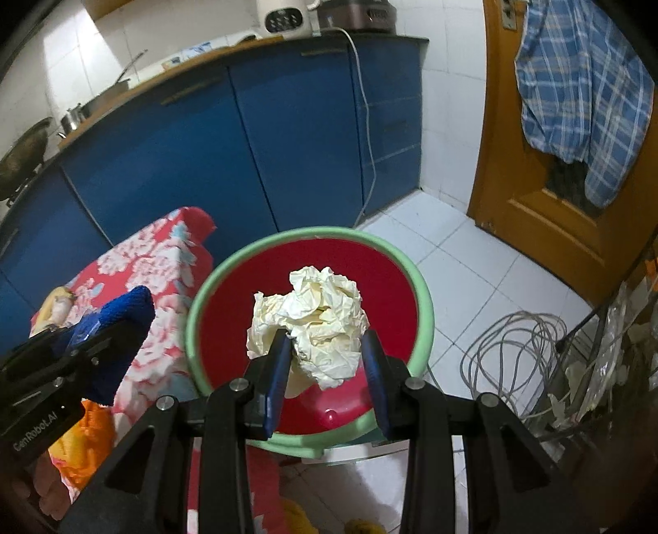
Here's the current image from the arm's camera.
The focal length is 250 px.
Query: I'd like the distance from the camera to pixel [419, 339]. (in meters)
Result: Around 0.186m
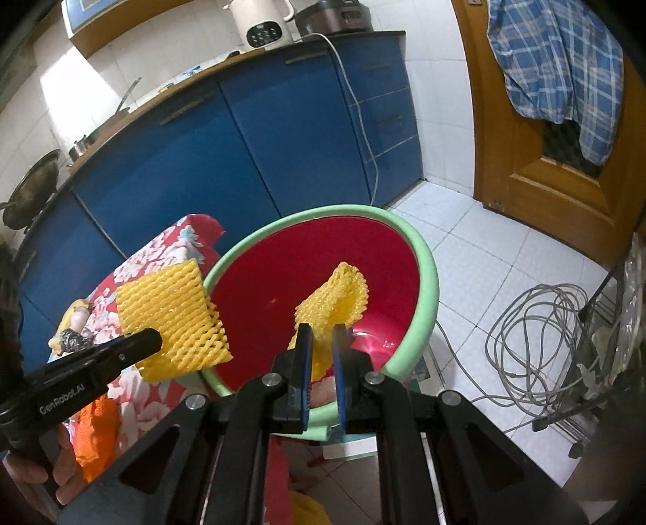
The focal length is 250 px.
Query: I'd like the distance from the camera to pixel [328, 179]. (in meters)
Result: Around 0.815m
